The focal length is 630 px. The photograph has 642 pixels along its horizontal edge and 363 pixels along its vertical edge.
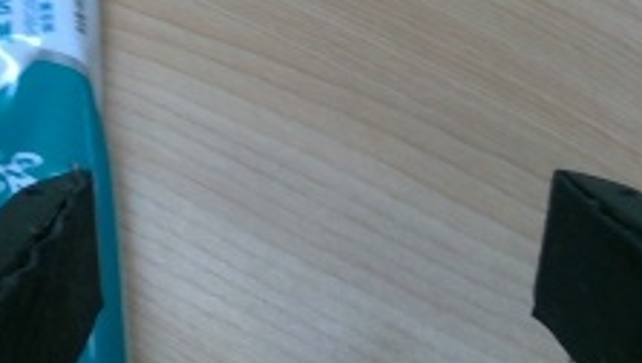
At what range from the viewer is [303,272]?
0.549 feet

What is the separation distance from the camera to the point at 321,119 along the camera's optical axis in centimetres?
18.6

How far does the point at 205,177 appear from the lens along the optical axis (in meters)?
0.18

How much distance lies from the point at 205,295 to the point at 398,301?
1.99 inches

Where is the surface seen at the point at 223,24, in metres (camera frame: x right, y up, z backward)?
(-0.031, 0.050, -0.196)

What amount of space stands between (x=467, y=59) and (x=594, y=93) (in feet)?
0.13

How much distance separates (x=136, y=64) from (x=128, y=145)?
0.03 m

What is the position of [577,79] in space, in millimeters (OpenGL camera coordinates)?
(78, 32, -199)

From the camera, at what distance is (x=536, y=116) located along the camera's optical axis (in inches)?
7.60

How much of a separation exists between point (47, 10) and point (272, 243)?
0.09 meters

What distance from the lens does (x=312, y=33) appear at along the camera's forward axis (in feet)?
0.65

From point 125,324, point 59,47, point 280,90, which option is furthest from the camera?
point 280,90

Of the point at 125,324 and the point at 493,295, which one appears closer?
the point at 125,324

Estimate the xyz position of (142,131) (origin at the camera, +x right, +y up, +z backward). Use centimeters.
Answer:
(-5.3, 1.5, -17.9)

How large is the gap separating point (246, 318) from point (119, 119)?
70 mm

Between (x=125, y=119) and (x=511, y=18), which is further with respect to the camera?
(x=511, y=18)

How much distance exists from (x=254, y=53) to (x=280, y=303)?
7.8cm

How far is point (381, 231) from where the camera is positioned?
6.86 inches

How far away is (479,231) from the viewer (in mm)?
177

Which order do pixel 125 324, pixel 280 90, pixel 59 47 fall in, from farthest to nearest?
pixel 280 90 → pixel 59 47 → pixel 125 324

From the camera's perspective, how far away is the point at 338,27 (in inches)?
7.85

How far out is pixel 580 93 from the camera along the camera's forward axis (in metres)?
0.20

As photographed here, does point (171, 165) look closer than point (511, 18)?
Yes
